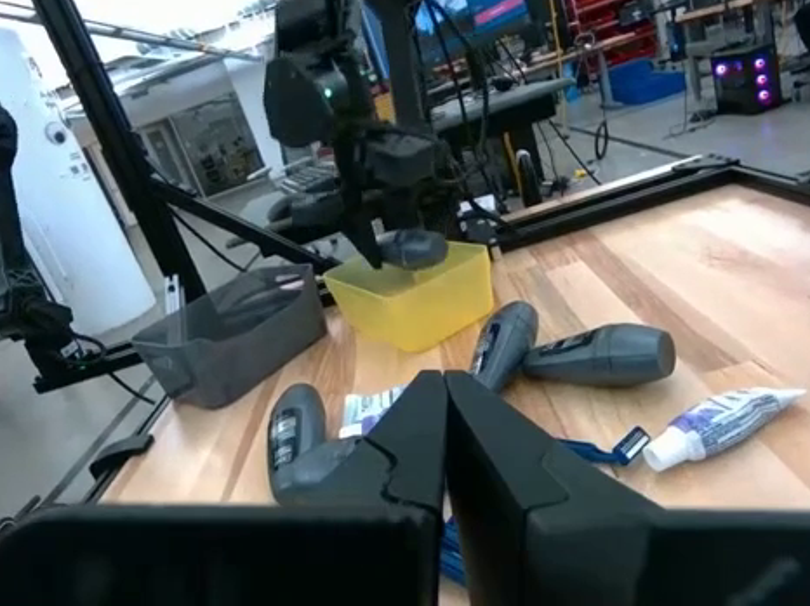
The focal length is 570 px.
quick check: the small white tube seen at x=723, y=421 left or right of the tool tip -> Right
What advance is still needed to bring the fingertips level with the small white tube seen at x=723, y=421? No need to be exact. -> 7 in
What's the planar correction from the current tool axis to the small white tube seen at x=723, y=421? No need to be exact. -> 7 in to the right, then 5 in down
